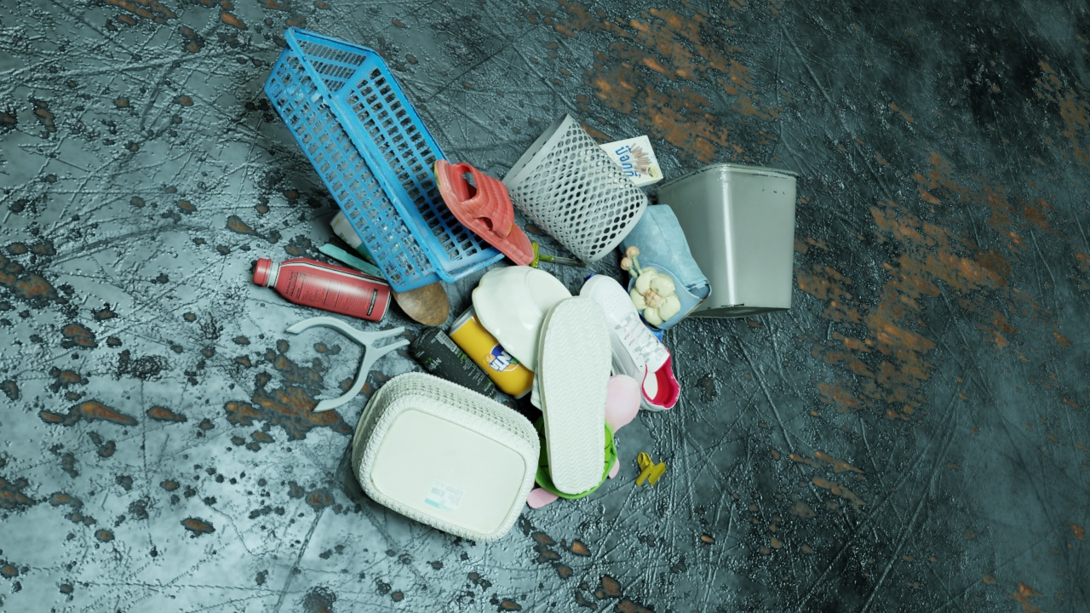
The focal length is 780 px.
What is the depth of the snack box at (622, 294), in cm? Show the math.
Opposite edges: (582, 285), (663, 331)
Physical size across the view ≈ 15.1 cm
Size in pixels = √((663 - 582)² + (331 - 285)²) = 93 px
Distance = focal length × physical size / size in pixels = 780 × 15.1 / 93 = 126.6 cm
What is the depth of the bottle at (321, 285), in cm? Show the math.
Opposite edges: (252, 269), (388, 301)
Physical size across the view ≈ 18.9 cm
Size in pixels = √((388 - 252)² + (301 - 269)²) = 140 px
Distance = focal length × physical size / size in pixels = 780 × 18.9 / 140 = 105.3 cm
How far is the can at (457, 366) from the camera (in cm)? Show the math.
Opposite edges: (423, 328), (493, 398)
Physical size across the view ≈ 14.0 cm
Size in pixels = √((493 - 423)² + (398 - 328)²) = 99 px
Distance = focal length × physical size / size in pixels = 780 × 14.0 / 99 = 110.3 cm
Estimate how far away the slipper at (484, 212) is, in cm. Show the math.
Opposite edges: (434, 174), (533, 248)
Physical size across the view ≈ 17.7 cm
Size in pixels = √((533 - 434)² + (248 - 174)²) = 124 px
Distance = focal length × physical size / size in pixels = 780 × 17.7 / 124 = 111.3 cm
